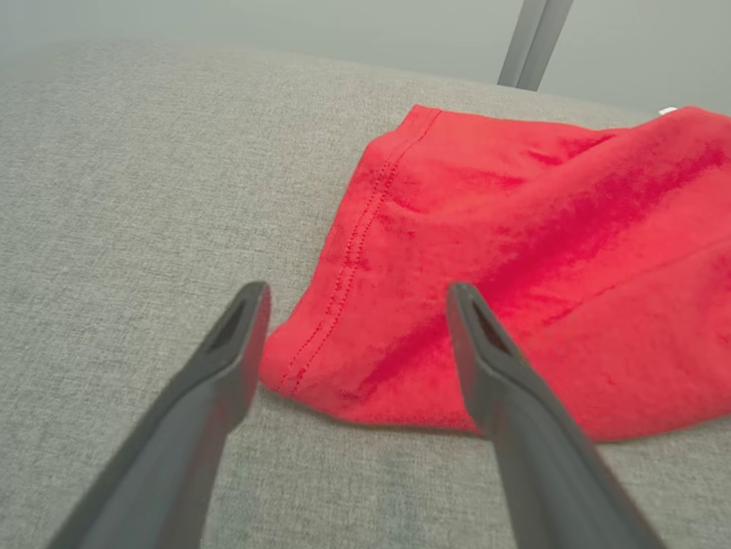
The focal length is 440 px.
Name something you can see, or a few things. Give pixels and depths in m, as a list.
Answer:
- garment (580, 260): 0.202 m

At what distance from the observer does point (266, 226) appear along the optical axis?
20.6cm

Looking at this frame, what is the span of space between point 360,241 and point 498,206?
0.061 meters

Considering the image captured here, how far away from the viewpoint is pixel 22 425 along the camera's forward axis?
0.136m

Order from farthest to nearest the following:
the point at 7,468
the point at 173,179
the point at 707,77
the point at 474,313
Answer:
the point at 707,77 → the point at 173,179 → the point at 7,468 → the point at 474,313

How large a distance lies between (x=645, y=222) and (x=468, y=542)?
0.175 m

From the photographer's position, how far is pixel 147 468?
0.061m

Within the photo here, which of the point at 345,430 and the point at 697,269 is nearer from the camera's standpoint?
the point at 345,430

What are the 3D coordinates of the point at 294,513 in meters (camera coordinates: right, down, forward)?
(-0.021, 0.073, 0.132)

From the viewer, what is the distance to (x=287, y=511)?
0.132 m

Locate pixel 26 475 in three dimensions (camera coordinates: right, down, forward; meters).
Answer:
(-0.104, 0.062, 0.127)

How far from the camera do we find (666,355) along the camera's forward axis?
16.6 cm

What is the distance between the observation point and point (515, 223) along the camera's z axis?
0.617 feet

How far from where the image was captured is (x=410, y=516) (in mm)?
136

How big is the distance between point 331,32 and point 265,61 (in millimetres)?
356

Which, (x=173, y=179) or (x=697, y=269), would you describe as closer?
(x=697, y=269)

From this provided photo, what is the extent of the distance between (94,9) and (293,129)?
0.621 metres

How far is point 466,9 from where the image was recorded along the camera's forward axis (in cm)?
63.2
